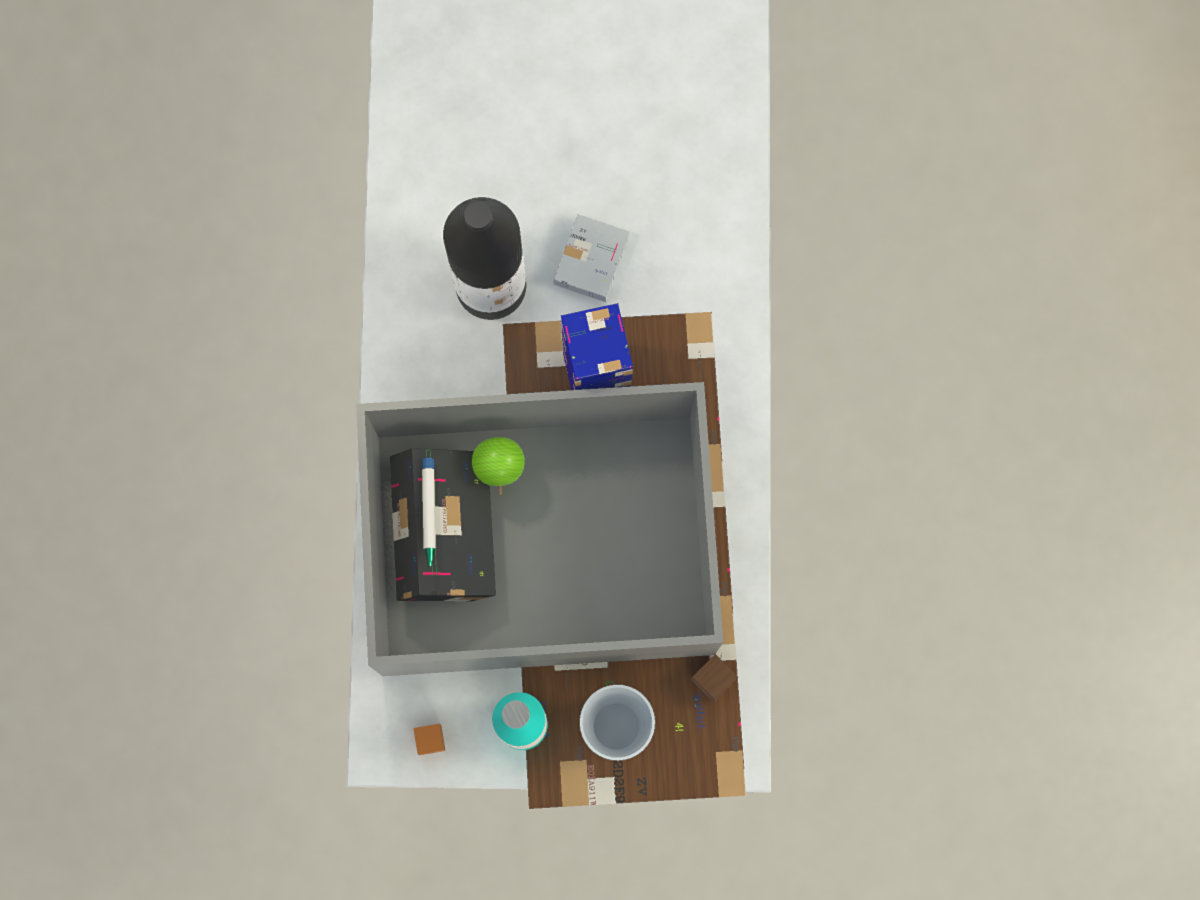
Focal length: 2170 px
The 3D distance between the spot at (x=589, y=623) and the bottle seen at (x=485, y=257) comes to 47cm.
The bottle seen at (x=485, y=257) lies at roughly 244cm from the camera.
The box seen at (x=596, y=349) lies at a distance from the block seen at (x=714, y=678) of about 42cm.
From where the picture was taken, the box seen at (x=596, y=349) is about 247cm away.
